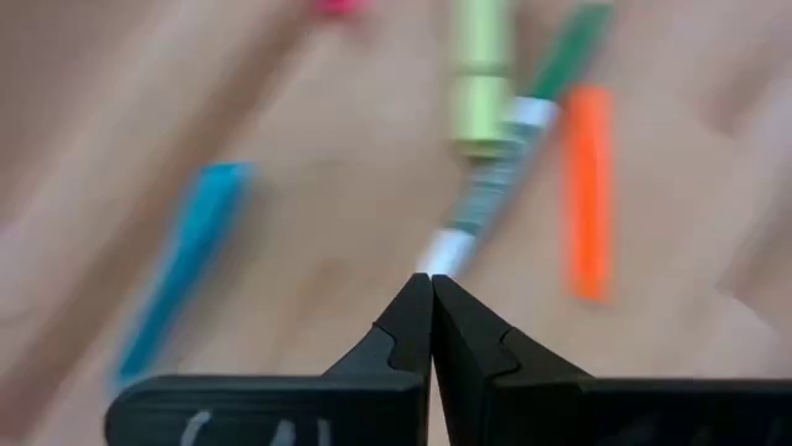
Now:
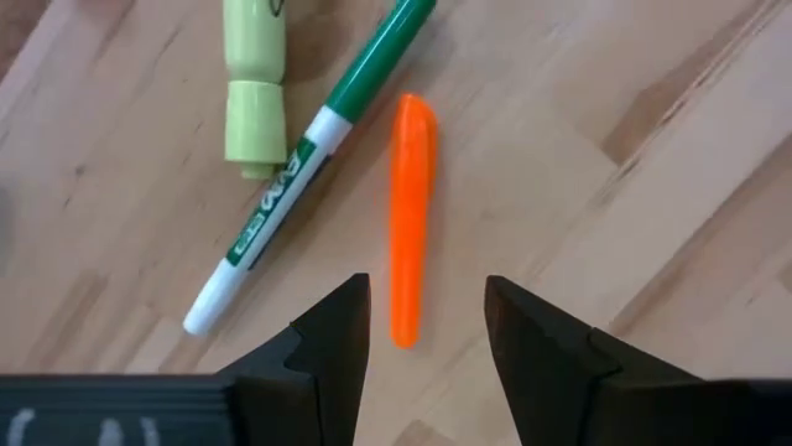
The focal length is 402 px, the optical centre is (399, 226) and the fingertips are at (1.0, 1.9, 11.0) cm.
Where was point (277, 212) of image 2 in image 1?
[507, 184]
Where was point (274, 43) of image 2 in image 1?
[507, 44]
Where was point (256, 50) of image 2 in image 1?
[495, 50]
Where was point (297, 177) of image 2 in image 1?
[526, 155]
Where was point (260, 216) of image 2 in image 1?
[493, 188]
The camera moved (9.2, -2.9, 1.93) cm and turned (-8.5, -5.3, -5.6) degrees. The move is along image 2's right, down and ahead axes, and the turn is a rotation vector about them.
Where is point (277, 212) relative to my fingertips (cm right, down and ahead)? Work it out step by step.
Match in image 1: (507, 184)
Lens distortion: small
Without the rotation = (507, 184) rotated by (8.5, 5.3, 5.6) degrees = (558, 133)
Shift in x = 558 - 277 = 281 px
Pixels from centre = 558 - 399 = 159 px
Depth = (focal length * move right - pixels from centre * move ahead) / shift = (402 * 9.2 - 159 * 1.93) / 281 = (3698.4 - 306.87) / 281 = 3391.53 / 281 = 12.1 cm
Right of the camera = (x - centre x) * depth / focal length = (277 - 399) * 12.1 / 402 = -3.7 cm
Down from the camera = (y - centre y) * depth / focal length = (212 - 226) * 12.1 / 402 = -0.4 cm
From the fingertips = (right, down, depth) - fingertips = (-3.7, -0.4, 12.1) - (1.0, 1.9, 11.0) = (-4.7, -2.3, 1.1) cm
Between the fingers? no
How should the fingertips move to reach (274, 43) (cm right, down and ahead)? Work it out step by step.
Match in image 1: (507, 44)
Lens distortion: small
Without the rotation = (507, 44) rotated by (8.5, 5.3, 5.6) degrees = (582, -26)
Shift in x = 582 - 274 = 308 px
Pixels from centre = 582 - 399 = 183 px
Depth = (focal length * move right - pixels from centre * move ahead) / shift = (402 * 9.2 - 183 * 1.93) / 308 = (3698.4 - 353.19) / 308 = 3345.21 / 308 = 10.9 cm
Right of the camera = (x - centre x) * depth / focal length = (274 - 399) * 10.9 / 402 = -3.4 cm
Down from the camera = (y - centre y) * depth / focal length = (43 - 226) * 10.9 / 402 = -5.0 cm
From the fingertips = (right, down, depth) - fingertips = (-3.4, -5.0, 10.9) - (1.0, 1.9, 11.0) = (-4.4, -6.9, -0.1) cm
Between the fingers? no
